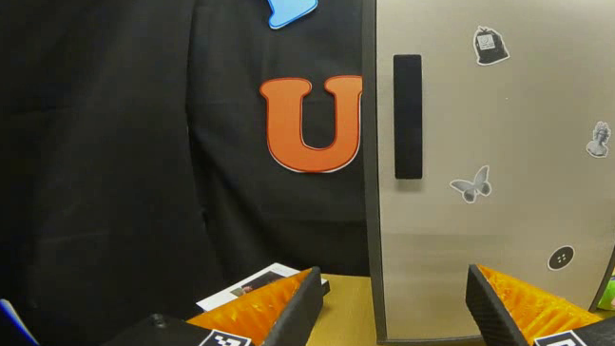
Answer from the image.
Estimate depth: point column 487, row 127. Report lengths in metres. Roughly 0.272m.
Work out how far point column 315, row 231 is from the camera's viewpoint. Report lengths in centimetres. Somewhere near 84.8cm.
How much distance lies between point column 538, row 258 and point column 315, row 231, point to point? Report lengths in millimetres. Around 621mm, point to point.
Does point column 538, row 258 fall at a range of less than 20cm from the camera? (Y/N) N.
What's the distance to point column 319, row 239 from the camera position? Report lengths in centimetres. I'd say 84.9cm.
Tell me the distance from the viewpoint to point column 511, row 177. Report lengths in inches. I'd estimate 10.8in.
